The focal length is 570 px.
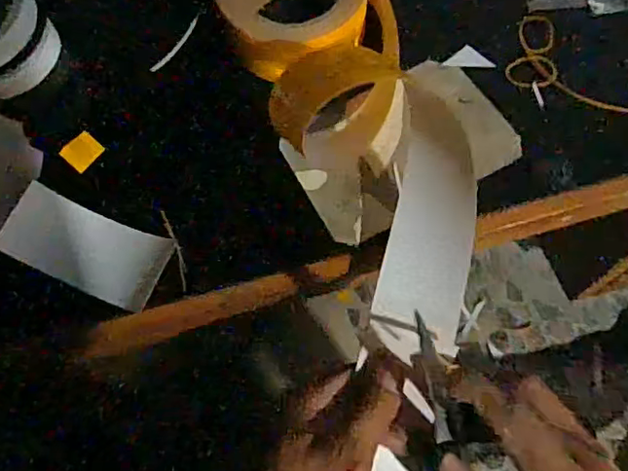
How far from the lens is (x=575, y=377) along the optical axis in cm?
111.6

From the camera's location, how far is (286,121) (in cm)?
41.0

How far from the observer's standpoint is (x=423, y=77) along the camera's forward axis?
0.419m

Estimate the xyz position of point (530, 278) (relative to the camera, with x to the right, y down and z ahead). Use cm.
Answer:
(41.1, 7.1, 114.9)

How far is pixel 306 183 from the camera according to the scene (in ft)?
1.313

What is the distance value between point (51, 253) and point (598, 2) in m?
0.451

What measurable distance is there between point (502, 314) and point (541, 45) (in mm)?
799

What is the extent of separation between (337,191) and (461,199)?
92 mm

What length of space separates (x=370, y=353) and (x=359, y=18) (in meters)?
0.236

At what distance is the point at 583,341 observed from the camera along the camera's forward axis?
1.115m

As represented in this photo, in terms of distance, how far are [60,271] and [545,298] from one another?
977mm

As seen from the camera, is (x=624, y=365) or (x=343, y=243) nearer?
(x=343, y=243)

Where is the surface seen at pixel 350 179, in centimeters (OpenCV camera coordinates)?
(2.6, -4.2, 40.1)

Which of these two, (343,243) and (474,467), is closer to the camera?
(474,467)

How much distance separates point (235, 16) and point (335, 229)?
0.178 meters

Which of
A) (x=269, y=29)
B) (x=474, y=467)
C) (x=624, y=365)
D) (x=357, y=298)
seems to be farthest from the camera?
(x=624, y=365)

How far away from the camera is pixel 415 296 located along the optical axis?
1.157 feet

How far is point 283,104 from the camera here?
0.411 m

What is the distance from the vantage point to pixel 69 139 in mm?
420

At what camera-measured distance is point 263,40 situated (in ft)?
1.338

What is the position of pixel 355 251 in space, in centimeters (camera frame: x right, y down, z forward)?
(2.7, 0.8, 38.2)

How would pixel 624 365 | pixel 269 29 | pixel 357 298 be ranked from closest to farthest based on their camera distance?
pixel 357 298 < pixel 269 29 < pixel 624 365

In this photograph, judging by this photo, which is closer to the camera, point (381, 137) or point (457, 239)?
point (457, 239)
